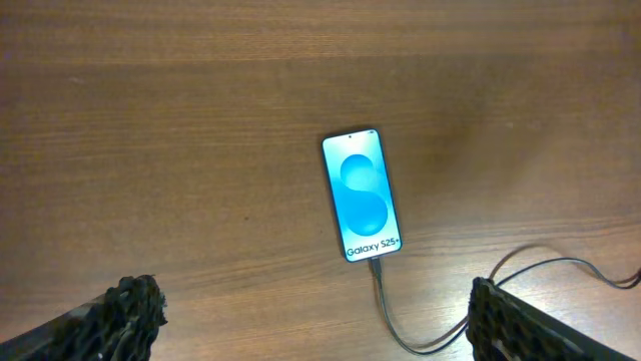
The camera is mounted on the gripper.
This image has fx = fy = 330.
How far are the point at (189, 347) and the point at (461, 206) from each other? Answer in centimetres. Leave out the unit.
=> 38.4
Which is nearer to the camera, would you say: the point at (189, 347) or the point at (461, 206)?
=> point at (189, 347)
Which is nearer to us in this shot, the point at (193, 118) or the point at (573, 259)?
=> point at (193, 118)
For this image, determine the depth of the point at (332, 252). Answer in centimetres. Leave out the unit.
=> 40.9
